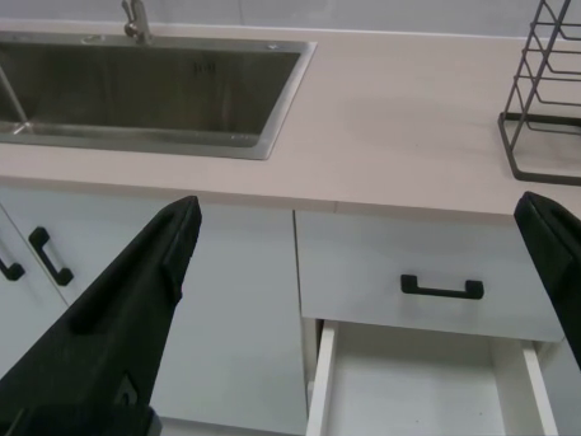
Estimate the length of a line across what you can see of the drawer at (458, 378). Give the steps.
Real size ≈ 32.4 cm
Opposite edges: (314, 380), (541, 378)
Size in pixels = √((541 − 314)² + (380 − 378)²) = 227 px
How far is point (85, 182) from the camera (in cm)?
46.2
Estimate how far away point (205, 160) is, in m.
0.495
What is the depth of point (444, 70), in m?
0.723
